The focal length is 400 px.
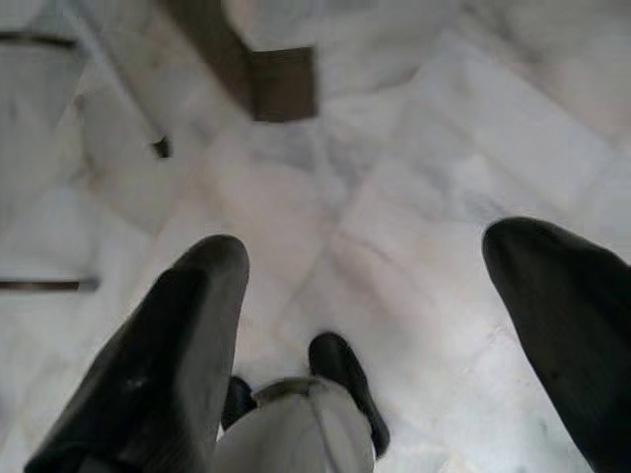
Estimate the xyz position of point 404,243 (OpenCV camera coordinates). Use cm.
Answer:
(13.3, 2.1, 62.4)

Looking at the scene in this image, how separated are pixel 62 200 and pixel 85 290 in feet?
0.656

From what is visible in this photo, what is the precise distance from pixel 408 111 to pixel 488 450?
0.531 m

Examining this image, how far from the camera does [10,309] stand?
745 mm

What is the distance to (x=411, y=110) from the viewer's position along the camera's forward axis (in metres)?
0.635

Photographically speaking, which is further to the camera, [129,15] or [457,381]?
[129,15]

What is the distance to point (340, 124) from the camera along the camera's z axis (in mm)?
652

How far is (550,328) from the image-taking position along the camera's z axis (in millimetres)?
78

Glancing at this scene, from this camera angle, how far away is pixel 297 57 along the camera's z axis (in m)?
0.670

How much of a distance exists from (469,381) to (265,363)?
316 millimetres

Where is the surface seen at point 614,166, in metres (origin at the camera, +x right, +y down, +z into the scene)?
(0.436, -0.095, 0.589)

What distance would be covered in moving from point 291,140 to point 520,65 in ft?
1.244

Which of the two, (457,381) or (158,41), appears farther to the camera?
(158,41)

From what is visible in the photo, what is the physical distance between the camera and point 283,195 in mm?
657

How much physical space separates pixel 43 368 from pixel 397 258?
0.657 metres

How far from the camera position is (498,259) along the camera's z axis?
0.096 meters

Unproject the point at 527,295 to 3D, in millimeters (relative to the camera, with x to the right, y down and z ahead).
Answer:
(44, 14, 85)

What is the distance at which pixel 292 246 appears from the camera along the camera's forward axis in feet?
2.128

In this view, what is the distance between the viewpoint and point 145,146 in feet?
2.373

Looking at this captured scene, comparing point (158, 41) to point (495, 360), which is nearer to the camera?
point (495, 360)
